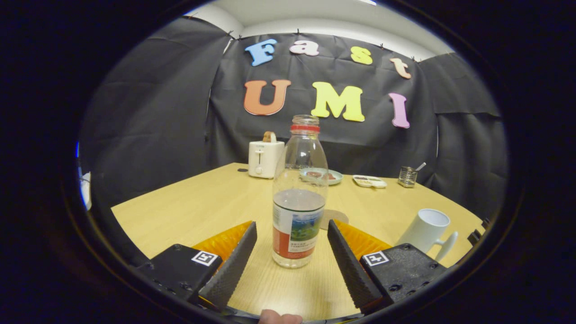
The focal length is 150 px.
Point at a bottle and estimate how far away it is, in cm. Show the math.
Location: (300, 174)
Endpoints: (273, 187), (326, 195)
Span in pixels = sqrt((326 - 273)^2 + (195 - 187)^2) = 54 px
Actual span: about 5.3 cm
Distance from the camera = focal length * actual span / span in pixels = 150 * 5.3 / 54 = 14.7 cm
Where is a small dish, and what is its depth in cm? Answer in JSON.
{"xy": [366, 181], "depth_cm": 59.1}
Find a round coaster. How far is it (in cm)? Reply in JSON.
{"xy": [330, 214], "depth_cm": 32.4}
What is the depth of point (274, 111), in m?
0.85
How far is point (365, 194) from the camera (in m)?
0.47
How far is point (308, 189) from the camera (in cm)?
13.5
